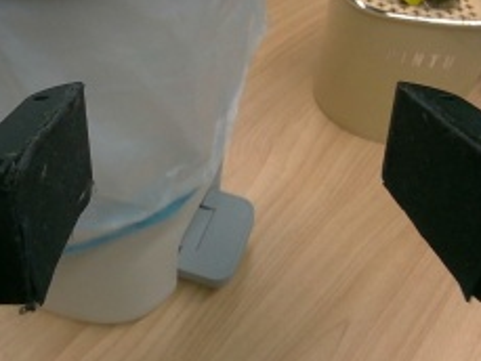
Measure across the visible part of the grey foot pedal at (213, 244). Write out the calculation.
Real size ≈ 6.6 cm
Edges: (198, 282), (233, 196)
Size in the image = √((233 - 198)² + (282 - 196)²) = 93 px
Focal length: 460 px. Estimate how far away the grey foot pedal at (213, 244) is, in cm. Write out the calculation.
Distance = focal length × real size / size in the image = 460 × 6.6 / 93 = 32.6 cm
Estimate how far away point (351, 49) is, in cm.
37.0
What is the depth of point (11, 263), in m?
0.074
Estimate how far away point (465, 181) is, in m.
0.081
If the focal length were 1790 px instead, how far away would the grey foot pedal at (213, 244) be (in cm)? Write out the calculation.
Distance = focal length × real size / size in the image = 1790 × 6.6 / 93 = 127.0 cm
